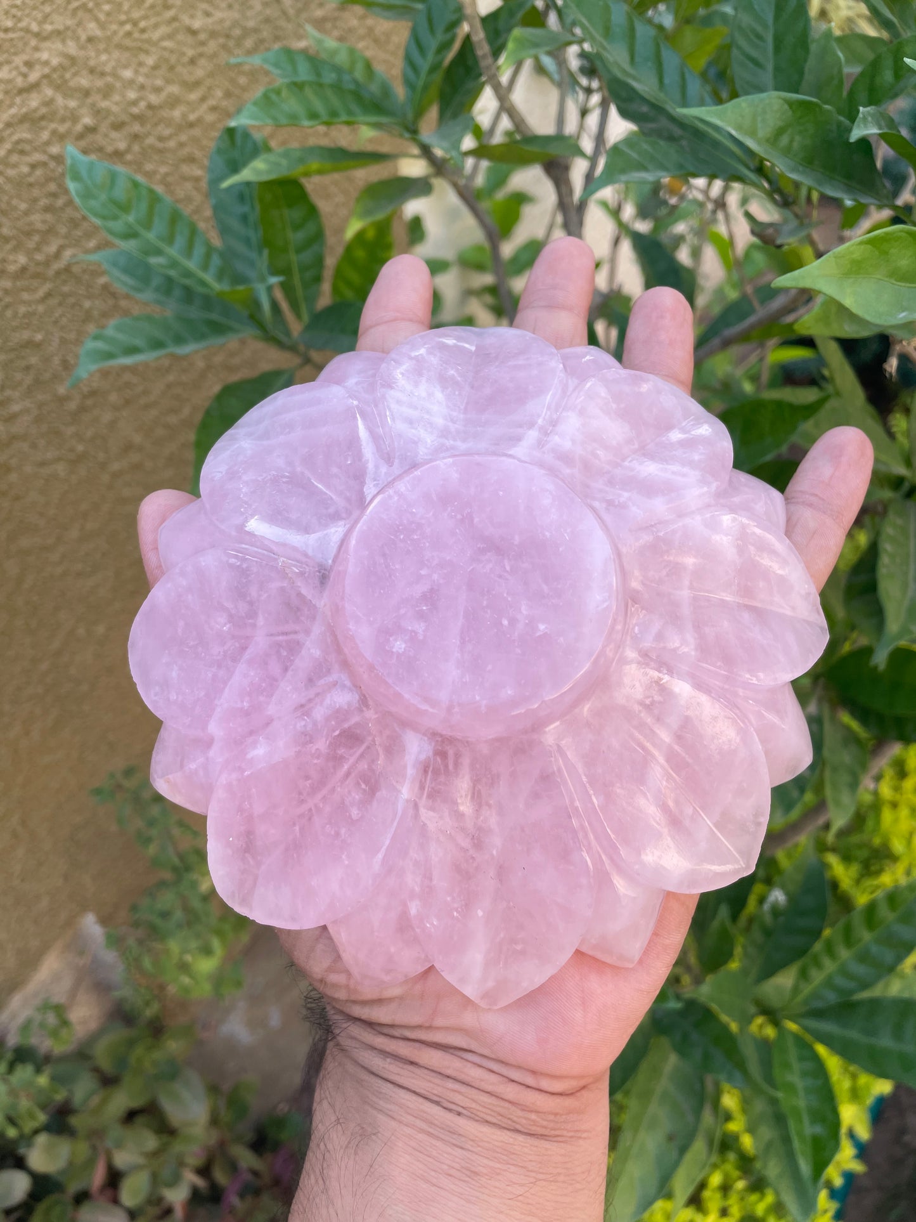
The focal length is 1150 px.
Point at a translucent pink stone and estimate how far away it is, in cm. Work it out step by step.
Pixel: (478, 660)
Opposite edges: (160, 714), (815, 597)
Span in pixels = sqrt((815 - 160)^2 + (714 - 597)^2) = 665 px
Actual span ≈ 14.8 cm
Distance = focal length * actual span / span in pixels = 1150 * 14.8 / 665 = 25.6 cm
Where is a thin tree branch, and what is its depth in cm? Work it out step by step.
Pixel: (483, 225)
Opposite edges: (432, 149), (515, 317)
Span in pixels = sqrt((515 - 432)^2 + (317 - 149)^2) = 187 px
Actual span ≈ 5.6 cm
Distance = focal length * actual span / span in pixels = 1150 * 5.6 / 187 = 34.4 cm
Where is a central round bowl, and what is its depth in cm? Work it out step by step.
Pixel: (477, 597)
Opposite edges: (335, 628), (618, 565)
Span in pixels = sqrt((618 - 335)^2 + (628 - 565)^2) = 290 px
Actual span ≈ 6.4 cm
Distance = focal length * actual span / span in pixels = 1150 * 6.4 / 290 = 25.4 cm
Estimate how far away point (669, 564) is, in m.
0.266
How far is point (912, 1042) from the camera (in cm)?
30.0
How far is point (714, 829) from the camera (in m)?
0.251
